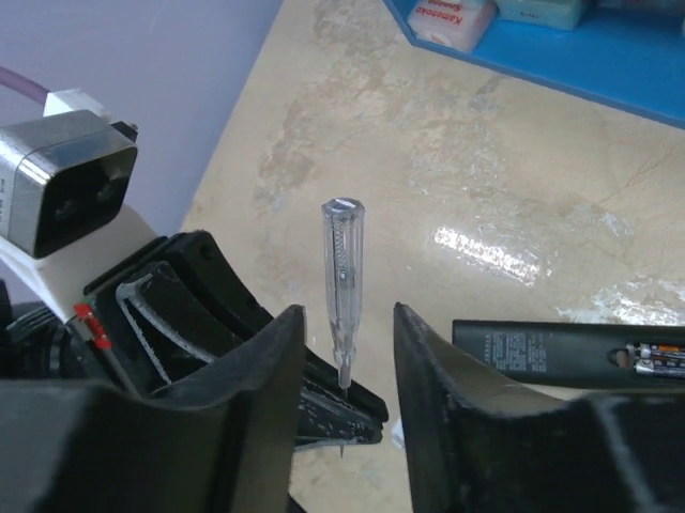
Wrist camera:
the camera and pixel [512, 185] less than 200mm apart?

nope

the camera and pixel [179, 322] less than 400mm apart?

yep

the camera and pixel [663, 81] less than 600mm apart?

yep

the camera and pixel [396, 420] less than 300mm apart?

nope

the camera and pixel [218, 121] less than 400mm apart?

nope

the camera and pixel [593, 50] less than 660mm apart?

yep

